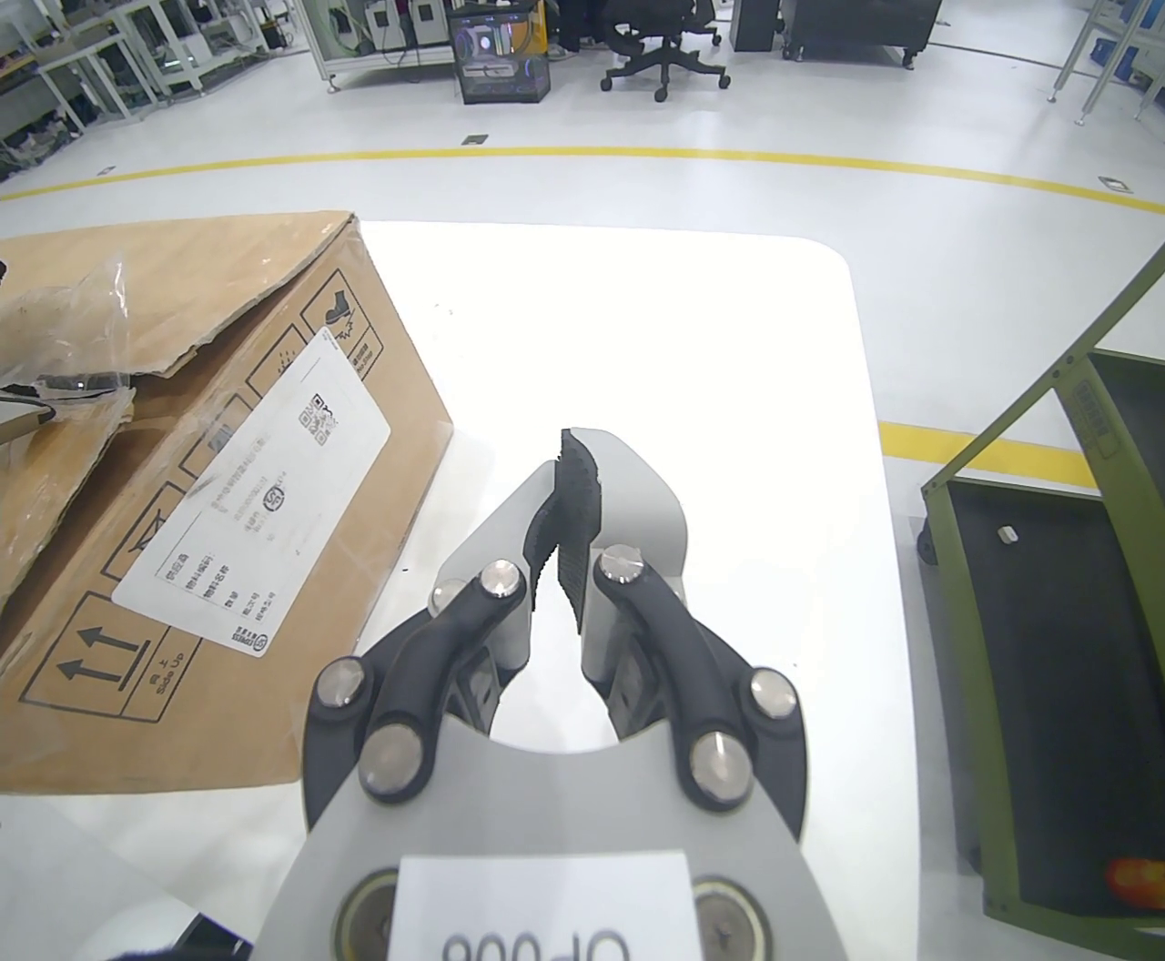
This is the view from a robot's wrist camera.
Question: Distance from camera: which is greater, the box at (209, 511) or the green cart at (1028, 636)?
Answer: The green cart, by depth.

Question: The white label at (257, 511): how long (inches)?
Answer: My estimate is 5.1 in.

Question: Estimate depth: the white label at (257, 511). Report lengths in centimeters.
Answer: Roughly 17.3 cm from the viewpoint.

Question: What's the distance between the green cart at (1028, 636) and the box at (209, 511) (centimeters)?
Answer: ~103.2 cm

